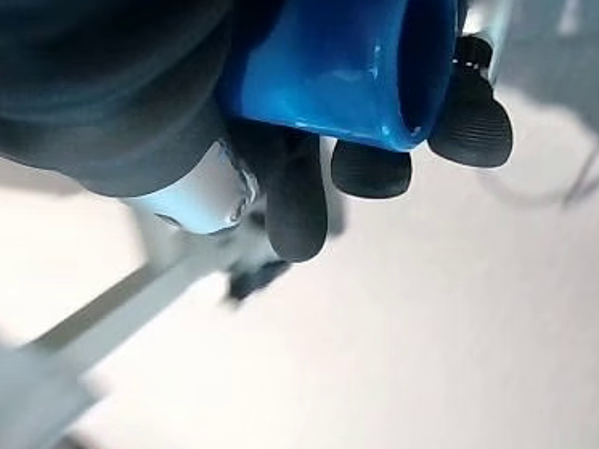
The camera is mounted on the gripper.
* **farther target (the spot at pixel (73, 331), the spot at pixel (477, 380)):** The spot at pixel (477, 380).
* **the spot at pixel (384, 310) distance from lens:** 0.638 m.
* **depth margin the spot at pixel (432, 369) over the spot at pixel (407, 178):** 0.518 m.
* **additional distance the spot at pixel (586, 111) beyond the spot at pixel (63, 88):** 0.386 m.
